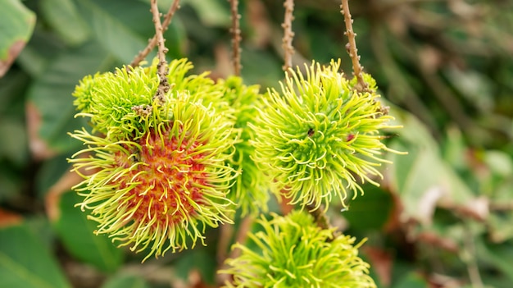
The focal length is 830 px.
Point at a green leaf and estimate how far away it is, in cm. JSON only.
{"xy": [422, 172], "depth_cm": 49.3}
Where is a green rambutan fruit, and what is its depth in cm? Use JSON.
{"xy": [320, 136], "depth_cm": 33.3}
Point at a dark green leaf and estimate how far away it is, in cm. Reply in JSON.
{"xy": [61, 92], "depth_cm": 49.9}
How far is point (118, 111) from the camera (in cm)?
32.2
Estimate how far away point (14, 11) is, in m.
0.403
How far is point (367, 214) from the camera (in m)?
0.509
